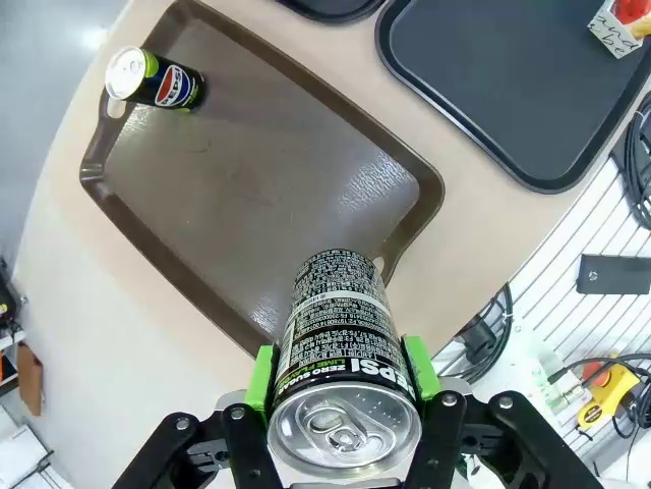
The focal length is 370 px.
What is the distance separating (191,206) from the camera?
0.41m

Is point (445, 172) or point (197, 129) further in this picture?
point (197, 129)

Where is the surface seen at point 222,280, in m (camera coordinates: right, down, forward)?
(-0.121, 0.036, 0.422)

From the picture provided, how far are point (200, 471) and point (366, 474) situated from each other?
0.180 feet

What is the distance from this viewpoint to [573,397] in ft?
1.43

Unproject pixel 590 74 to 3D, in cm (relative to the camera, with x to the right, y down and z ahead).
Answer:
(28.3, -18.6, 28.8)

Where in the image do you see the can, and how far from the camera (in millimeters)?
(341, 326), 124 millimeters

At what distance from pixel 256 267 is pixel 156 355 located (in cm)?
139.3

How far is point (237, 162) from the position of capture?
388 millimetres

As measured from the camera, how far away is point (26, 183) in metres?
1.57

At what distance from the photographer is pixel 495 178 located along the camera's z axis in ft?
1.11

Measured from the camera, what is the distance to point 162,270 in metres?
0.41

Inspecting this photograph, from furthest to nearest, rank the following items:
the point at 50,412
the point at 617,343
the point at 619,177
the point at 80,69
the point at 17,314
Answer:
the point at 50,412, the point at 17,314, the point at 80,69, the point at 617,343, the point at 619,177

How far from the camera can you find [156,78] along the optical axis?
0.29 meters

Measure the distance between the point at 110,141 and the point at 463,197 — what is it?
0.44m

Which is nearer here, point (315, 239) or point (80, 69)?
point (315, 239)

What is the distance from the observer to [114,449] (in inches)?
72.28

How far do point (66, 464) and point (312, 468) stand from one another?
132.12 inches
